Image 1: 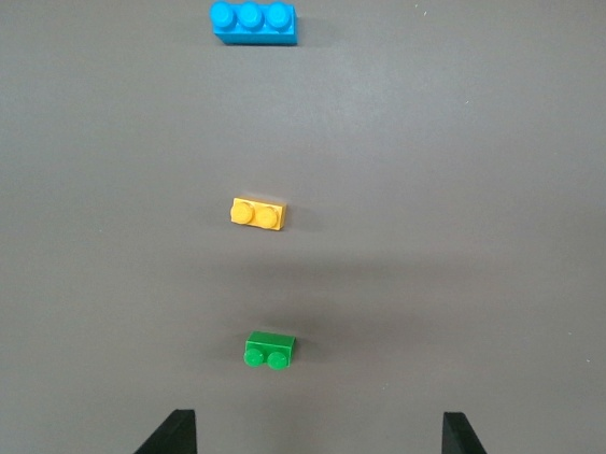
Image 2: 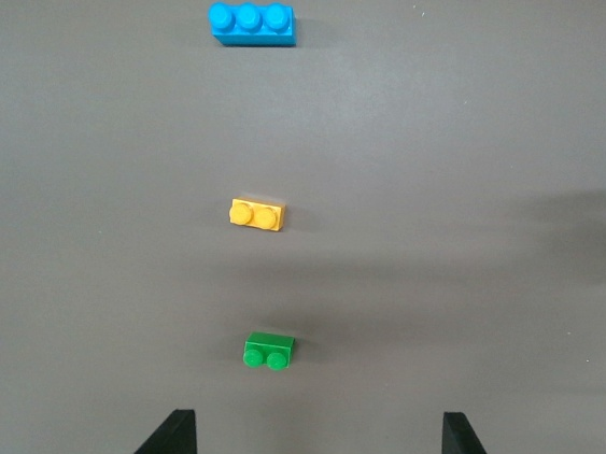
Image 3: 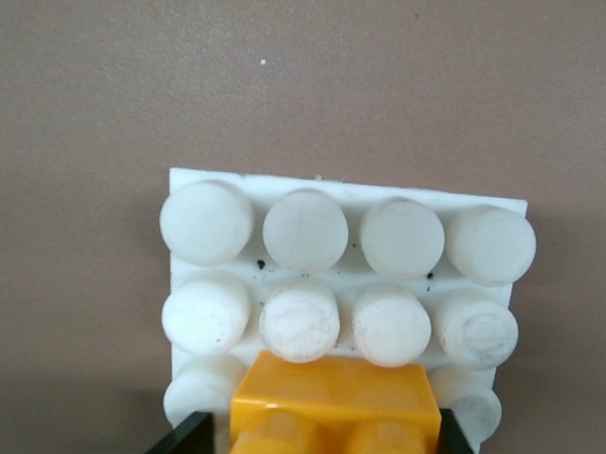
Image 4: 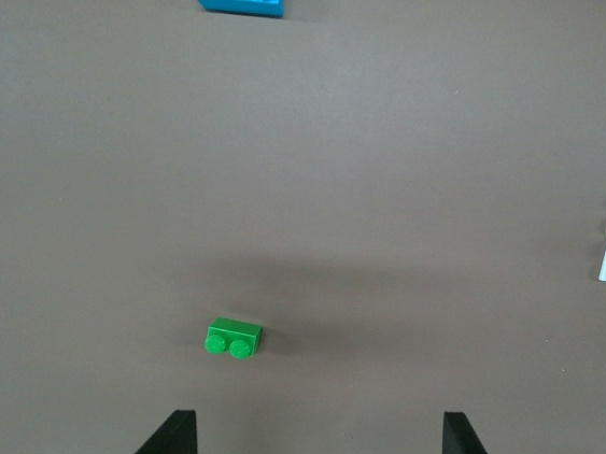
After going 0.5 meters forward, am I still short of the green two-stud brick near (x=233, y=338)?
Nope
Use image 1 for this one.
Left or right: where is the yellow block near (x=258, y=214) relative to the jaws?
left
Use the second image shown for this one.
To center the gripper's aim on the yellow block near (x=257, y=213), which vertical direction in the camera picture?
up
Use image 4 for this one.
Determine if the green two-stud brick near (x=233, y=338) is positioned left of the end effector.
Yep
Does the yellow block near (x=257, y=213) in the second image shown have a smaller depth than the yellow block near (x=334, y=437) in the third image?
Nope
